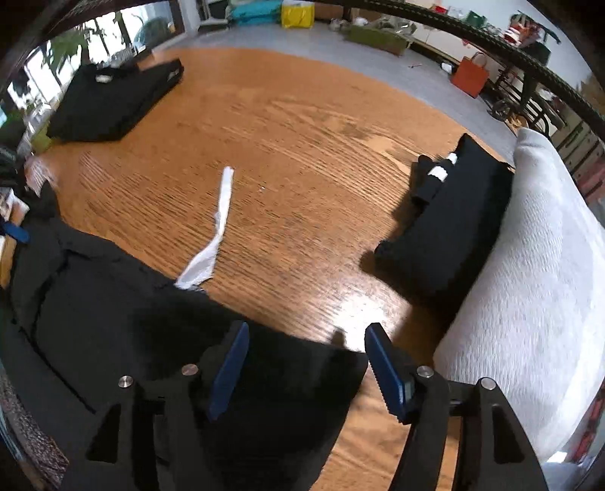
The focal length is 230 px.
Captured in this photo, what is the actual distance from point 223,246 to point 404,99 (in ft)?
1.052

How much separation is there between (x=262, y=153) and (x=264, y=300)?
0.460ft

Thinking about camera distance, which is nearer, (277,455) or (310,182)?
(277,455)

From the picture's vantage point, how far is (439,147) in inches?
8.83

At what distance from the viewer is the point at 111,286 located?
0.155m

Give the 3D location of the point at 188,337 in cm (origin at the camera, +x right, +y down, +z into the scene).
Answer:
(-8.1, 5.1, 14.8)

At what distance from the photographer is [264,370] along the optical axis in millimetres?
144

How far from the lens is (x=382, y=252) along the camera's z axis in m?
0.153

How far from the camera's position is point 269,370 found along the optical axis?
5.68 inches

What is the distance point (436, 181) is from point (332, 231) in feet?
0.320

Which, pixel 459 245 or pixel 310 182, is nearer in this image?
pixel 459 245

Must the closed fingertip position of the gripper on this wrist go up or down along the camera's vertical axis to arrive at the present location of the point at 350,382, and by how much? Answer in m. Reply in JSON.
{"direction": "down", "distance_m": 0.044}

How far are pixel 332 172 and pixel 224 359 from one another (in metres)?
0.181

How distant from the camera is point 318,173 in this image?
20.1 cm

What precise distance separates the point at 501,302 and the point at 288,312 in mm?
136

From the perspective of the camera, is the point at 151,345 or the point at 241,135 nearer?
the point at 151,345

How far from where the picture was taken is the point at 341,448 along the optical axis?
13.1 cm

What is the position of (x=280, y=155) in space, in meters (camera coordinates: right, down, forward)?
(-0.021, -0.105, 0.207)

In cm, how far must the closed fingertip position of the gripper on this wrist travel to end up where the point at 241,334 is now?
4.2

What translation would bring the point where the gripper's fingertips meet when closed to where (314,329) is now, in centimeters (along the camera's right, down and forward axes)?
(0.7, 0.8, 3.1)

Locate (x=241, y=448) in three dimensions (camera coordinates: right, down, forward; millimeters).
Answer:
(-42, 125, 120)

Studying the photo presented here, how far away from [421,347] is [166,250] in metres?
0.219

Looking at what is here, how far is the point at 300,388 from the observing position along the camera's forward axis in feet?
0.463

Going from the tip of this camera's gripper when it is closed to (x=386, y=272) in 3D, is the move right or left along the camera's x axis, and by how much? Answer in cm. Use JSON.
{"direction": "right", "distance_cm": 6.3}

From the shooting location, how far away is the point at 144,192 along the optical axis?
193 mm
